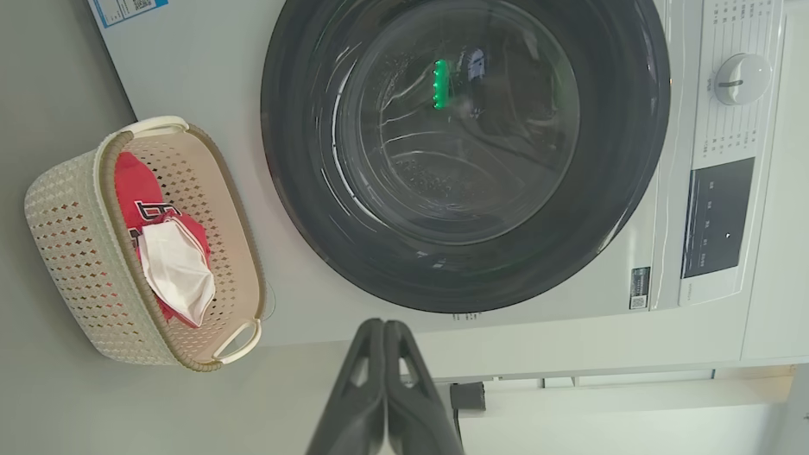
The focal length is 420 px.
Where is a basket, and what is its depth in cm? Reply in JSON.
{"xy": [71, 204], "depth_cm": 39.1}
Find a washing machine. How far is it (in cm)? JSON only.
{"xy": [482, 116], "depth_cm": 52.5}
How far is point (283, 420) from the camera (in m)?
0.926
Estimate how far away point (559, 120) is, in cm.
50.6
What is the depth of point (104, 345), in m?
0.458
